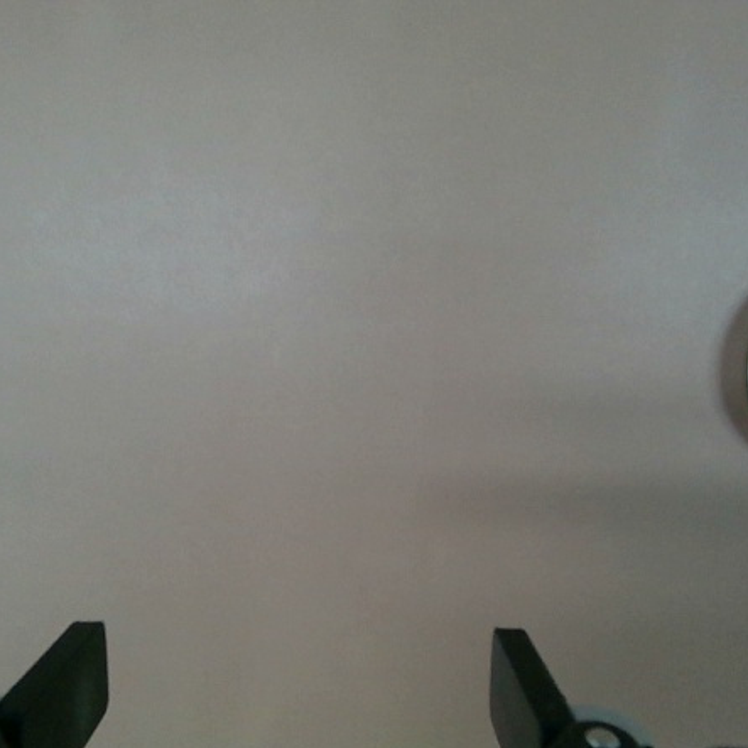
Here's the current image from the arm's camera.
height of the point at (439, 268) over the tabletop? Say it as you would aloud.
zero centimetres

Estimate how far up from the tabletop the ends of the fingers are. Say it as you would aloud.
forty-seven centimetres

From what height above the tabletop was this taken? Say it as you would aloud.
sixty-two centimetres

